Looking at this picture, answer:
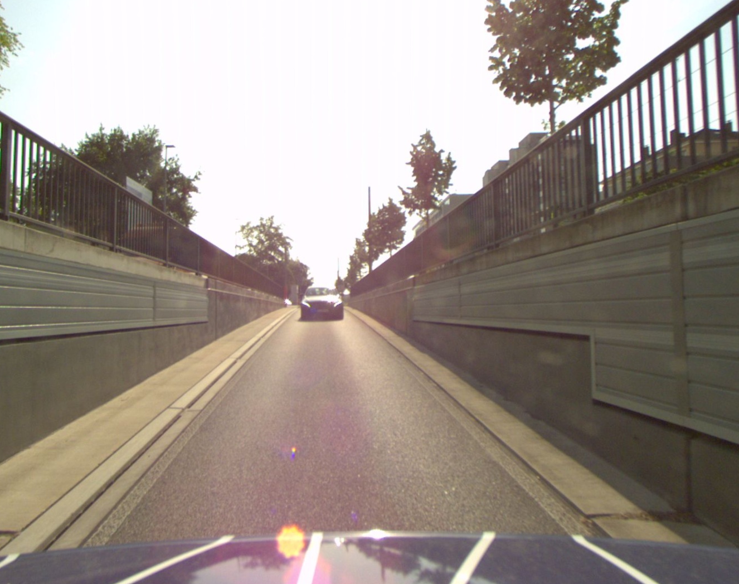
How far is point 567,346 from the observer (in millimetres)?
4658

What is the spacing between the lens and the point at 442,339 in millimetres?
9223

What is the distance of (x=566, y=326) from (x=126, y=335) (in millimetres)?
5470

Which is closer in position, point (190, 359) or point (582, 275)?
point (582, 275)

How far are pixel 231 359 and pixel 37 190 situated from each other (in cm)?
612

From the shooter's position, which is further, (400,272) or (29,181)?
(400,272)

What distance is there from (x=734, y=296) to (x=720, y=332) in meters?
0.21

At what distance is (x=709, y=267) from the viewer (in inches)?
120

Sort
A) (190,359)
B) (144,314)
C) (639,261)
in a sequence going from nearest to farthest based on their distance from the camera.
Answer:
(639,261) < (144,314) < (190,359)

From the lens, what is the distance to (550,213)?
5568 millimetres

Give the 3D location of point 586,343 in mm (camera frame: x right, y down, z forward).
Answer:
(1721, 414, 4342)

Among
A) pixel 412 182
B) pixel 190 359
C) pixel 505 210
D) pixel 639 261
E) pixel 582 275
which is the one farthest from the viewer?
pixel 412 182

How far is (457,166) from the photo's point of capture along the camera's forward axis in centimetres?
1819

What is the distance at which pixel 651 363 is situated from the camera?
3.53m

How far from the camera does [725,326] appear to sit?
2926mm

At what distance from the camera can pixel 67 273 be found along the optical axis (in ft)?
16.7

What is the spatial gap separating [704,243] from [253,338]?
12.5 m

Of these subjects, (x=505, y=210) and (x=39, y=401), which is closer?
(x=39, y=401)

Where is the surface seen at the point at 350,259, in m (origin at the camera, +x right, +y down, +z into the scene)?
(-2.16, -3.05, 47.37)

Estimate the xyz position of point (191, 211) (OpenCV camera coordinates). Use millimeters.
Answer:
(-16397, -7313, 44385)

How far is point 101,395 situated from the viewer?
5875mm

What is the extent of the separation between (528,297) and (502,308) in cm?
79

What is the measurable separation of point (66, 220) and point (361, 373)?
543cm
